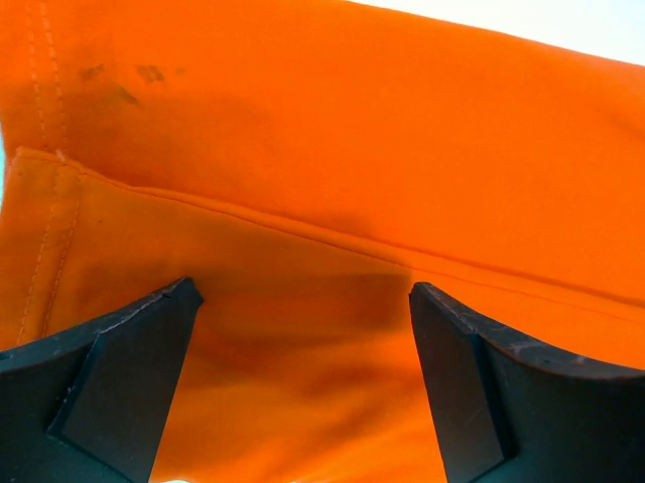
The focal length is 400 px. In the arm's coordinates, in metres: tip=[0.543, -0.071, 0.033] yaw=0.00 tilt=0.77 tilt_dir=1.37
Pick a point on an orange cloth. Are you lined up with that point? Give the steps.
Orange cloth: pixel (309, 156)
Where the gripper would land, going straight down: (300, 288)
Offset right in the image ≈ 0.005 m
Offset up in the image ≈ 0.050 m
Image right, in the arm's axes = (cos(yaw), sin(yaw)) = (cos(0.00), sin(0.00)) = (1.000, 0.000)
Image up, in the arm's axes = (-sin(yaw), cos(yaw)) = (0.000, 1.000)
Move = offset right * image right + offset up * image up = 0.005 * (1.000, 0.000) + 0.050 * (0.000, 1.000) = (0.005, 0.050) m
Goal = tip + move = (0.543, -0.071) + (0.005, 0.050) = (0.548, -0.021) m
Distance to move = sqrt(0.005^2 + 0.050^2) = 0.050 m
Lined up (within 0.02 m)? 0.050 >= 0.02, so no
